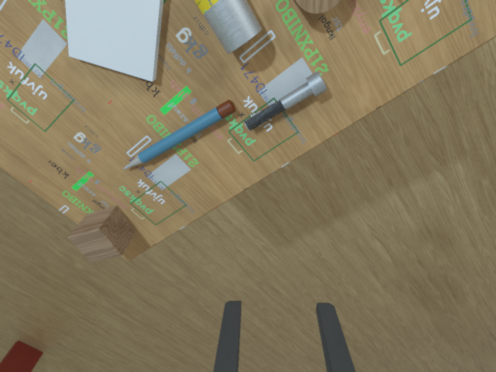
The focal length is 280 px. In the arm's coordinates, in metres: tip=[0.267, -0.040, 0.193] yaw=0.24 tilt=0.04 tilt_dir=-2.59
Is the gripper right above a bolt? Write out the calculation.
Bolt: at (288, 101)
Spot straight below the gripper: (274, 122)
Offset right in the image ≈ 0.012 m
Offset up in the image ≈ 0.026 m
Image right, in the arm's axes = (cos(yaw), sin(yaw)) = (cos(0.24), sin(0.24)) = (0.971, 0.238)
Image up, in the arm's axes = (-sin(yaw), cos(yaw)) = (-0.238, 0.971)
Move = offset right × image right + offset up × image up = 0.012 × (0.971, 0.238) + 0.026 × (-0.238, 0.971) = (0.005, 0.028) m
New position = tip + move = (0.267, -0.040) + (0.005, 0.028) = (0.272, -0.012) m
Length of the move = √(0.005² + 0.028²) = 0.028 m
Lined up (within 0.02 m)? 0.028 ≥ 0.02, so no
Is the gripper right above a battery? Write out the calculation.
Battery: at (230, 22)
Spot straight below the gripper: (274, 122)
Offset right in the image ≈ -0.036 m
Offset up in the image ≈ 0.088 m
Image right, in the arm's axes = (cos(yaw), sin(yaw)) = (cos(0.24), sin(0.24)) = (0.971, 0.238)
Image up, in the arm's axes = (-sin(yaw), cos(yaw)) = (-0.238, 0.971)
Move = offset right × image right + offset up × image up = -0.036 × (0.971, 0.238) + 0.088 × (-0.238, 0.971) = (-0.056, 0.077) m
New position = tip + move = (0.267, -0.040) + (-0.056, 0.077) = (0.211, 0.037) m
Length of the move = √((-0.056)² + 0.077²) = 0.095 m
Lined up (within 0.02 m)? 0.095 ≥ 0.02, so no
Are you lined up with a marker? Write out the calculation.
Marker: at (184, 133)
Spot straight below the gripper: (274, 122)
Offset right in the image ≈ -0.088 m
Offset up in the image ≈ -0.008 m
Image right, in the arm's axes = (cos(yaw), sin(yaw)) = (cos(0.24), sin(0.24)) = (0.971, 0.238)
Image up, in the arm's axes = (-sin(yaw), cos(yaw)) = (-0.238, 0.971)
Move = offset right × image right + offset up × image up = -0.088 × (0.971, 0.238) + (-0.008) × (-0.238, 0.971) = (-0.084, -0.029) m
New position = tip + move = (0.267, -0.040) + (-0.084, -0.029) = (0.183, -0.069) m
Length of the move = √((-0.084)² + (-0.029)²) = 0.089 m
Lined up (within 0.02 m)? 0.089 ≥ 0.02, so no
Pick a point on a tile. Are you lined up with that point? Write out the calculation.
Tile: at (116, 34)
Spot straight below the gripper: (274, 122)
Offset right in the image ≈ -0.135 m
Offset up in the image ≈ 0.077 m
Image right, in the arm's axes = (cos(yaw), sin(yaw)) = (cos(0.24), sin(0.24)) = (0.971, 0.238)
Image up, in the arm's axes = (-sin(yaw), cos(yaw)) = (-0.238, 0.971)
Move = offset right × image right + offset up × image up = -0.135 × (0.971, 0.238) + 0.077 × (-0.238, 0.971) = (-0.149, 0.043) m
New position = tip + move = (0.267, -0.040) + (-0.149, 0.043) = (0.118, 0.003) m
Length of the move = √((-0.149)² + 0.043²) = 0.155 m
Lined up (within 0.02 m)? 0.155 ≥ 0.02, so no
